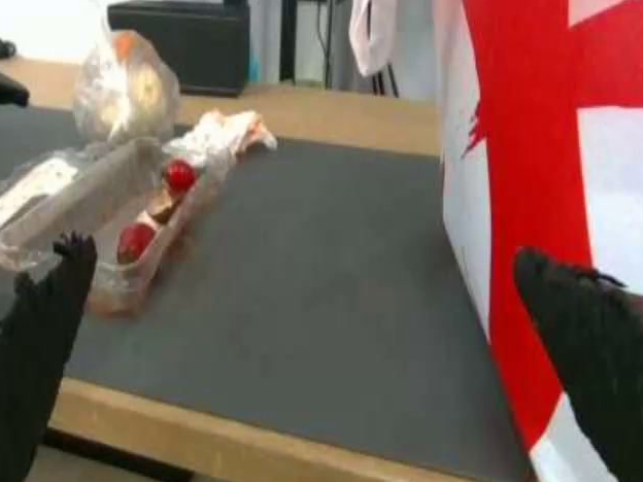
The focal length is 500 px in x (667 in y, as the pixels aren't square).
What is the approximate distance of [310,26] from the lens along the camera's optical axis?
195.3 centimetres

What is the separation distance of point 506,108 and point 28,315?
0.603 feet

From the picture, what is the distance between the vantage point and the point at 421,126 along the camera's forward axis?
0.717 metres

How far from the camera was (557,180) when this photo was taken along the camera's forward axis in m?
0.189

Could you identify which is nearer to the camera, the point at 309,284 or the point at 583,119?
the point at 583,119

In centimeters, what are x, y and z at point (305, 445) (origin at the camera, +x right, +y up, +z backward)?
(-0.8, -7.6, -24.9)

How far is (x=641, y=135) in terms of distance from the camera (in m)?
0.163

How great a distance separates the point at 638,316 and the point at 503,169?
129 mm

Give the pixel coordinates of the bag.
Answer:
(590, 91)

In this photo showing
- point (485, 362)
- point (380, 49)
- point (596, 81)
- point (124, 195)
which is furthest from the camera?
point (124, 195)

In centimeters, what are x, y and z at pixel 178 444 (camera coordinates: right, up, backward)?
(-7.4, -7.9, -25.4)

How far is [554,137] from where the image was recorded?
188mm

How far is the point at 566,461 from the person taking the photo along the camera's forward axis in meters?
0.199

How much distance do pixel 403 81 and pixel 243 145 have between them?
2663 mm

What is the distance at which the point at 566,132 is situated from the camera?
0.184 meters

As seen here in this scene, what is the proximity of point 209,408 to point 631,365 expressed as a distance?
0.670 feet

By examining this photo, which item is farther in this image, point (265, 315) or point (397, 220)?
point (397, 220)

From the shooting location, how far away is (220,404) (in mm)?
261
